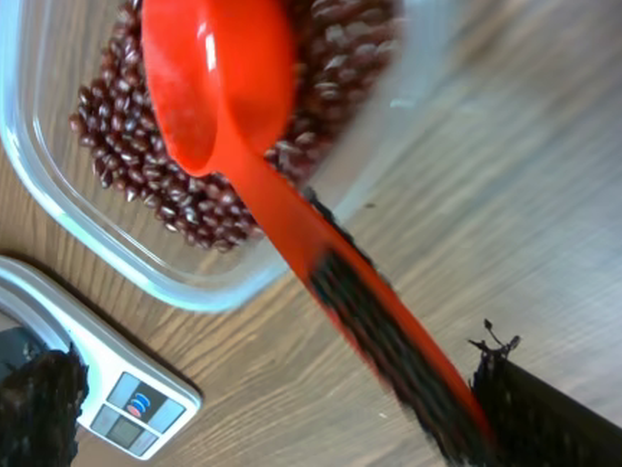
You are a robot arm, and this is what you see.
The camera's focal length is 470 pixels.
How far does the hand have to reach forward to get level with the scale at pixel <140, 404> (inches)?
Approx. 7.7 inches

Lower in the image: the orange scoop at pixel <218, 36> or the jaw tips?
The jaw tips

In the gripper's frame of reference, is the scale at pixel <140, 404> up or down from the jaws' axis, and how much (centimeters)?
Down by 22.3 centimeters

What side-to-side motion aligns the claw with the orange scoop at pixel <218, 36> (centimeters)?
Left by 1.9 centimeters

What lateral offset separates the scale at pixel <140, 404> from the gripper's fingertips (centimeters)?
Left by 11.3 centimeters

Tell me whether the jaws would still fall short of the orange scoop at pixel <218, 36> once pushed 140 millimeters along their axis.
No

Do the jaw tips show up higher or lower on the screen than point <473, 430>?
Higher

